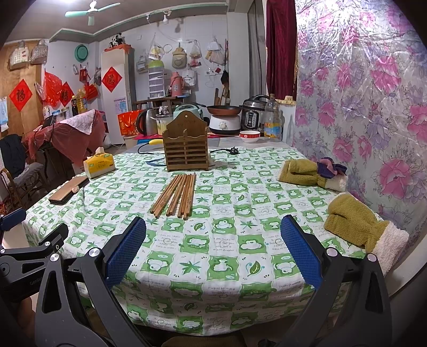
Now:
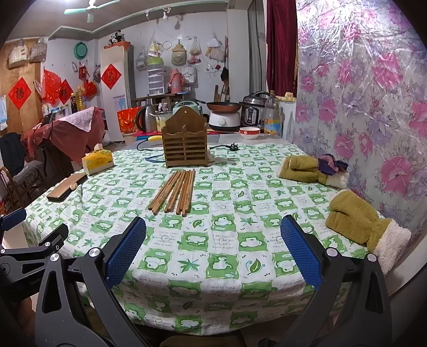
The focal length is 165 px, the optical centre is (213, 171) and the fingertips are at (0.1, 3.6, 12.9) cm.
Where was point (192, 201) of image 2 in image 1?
[193, 205]
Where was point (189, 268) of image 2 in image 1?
[191, 270]
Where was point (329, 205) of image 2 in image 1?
[328, 208]
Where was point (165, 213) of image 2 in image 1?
[167, 217]
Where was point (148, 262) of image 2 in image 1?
[151, 264]
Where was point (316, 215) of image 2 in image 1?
[315, 217]
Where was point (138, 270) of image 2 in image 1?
[141, 272]
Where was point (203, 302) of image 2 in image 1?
[204, 303]
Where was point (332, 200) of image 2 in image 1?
[331, 203]
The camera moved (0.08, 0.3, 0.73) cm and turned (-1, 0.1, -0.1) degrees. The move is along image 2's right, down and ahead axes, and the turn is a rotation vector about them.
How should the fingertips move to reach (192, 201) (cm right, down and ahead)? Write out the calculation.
Same point in image 1: (193, 205)
Lens distortion: small
Without the rotation = (193, 205) rotated by (1, -0.1, 0.1) degrees = (193, 202)
Parallax in x = 193 - 192 = 1 px, too small to triangulate
Depth by eye ≈ 35.4 cm
Right of the camera ≈ -4.6 cm
Down from the camera ≈ 6.7 cm
Offset = (right, down, depth) - fingertips = (-4.6, 6.7, 35.4) - (0.1, 3.6, 12.9) = (-4.7, 3.1, 22.5) cm
Would closing now pinch that exact spot? no
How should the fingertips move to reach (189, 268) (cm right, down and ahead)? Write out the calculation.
Same point in image 1: (191, 270)
Lens distortion: too large to triangulate
Depth by eye ≈ 19.1 cm
Right of the camera ≈ -3.2 cm
Down from the camera ≈ 13.1 cm
Offset = (right, down, depth) - fingertips = (-3.2, 13.1, 19.1) - (0.1, 3.6, 12.9) = (-3.3, 9.5, 6.2) cm
Would closing now pinch that exact spot? no
